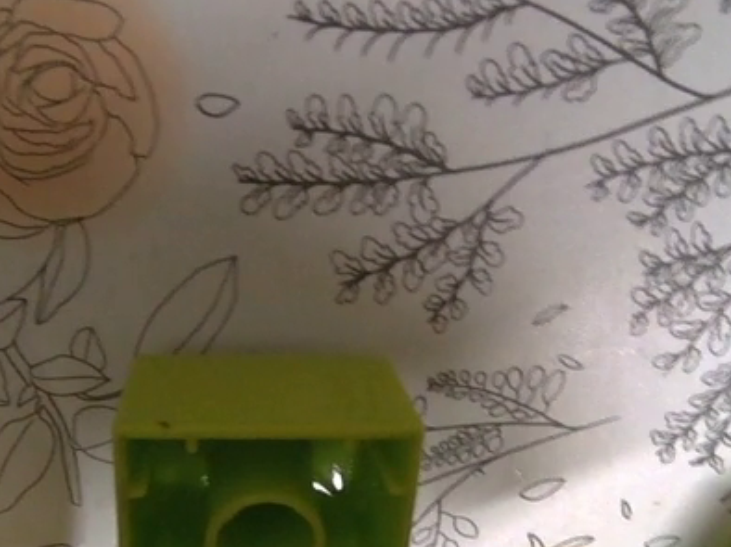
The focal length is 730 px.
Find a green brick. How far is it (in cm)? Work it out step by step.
Location: (268, 466)
Opposite edges: (119, 511), (410, 511)
Span in the image = 410 − 119 = 291 px
True span ≈ 3.1 cm
Distance from the camera = focal length × true span / span in the image = 730 × 3.1 / 291 = 7.8 cm
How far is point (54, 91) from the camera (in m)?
0.08
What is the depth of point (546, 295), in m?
0.10
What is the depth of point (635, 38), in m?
0.09
